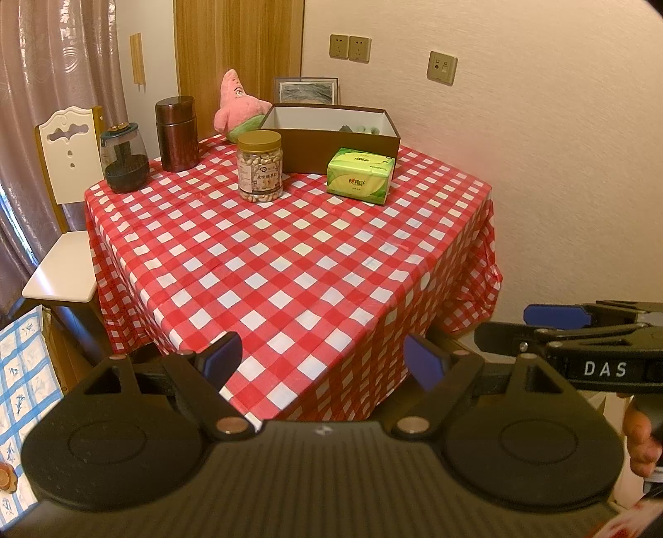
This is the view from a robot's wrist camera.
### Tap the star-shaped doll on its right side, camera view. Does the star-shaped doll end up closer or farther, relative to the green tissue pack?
farther

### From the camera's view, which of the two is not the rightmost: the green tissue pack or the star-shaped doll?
the star-shaped doll

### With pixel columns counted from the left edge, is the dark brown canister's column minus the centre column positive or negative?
negative

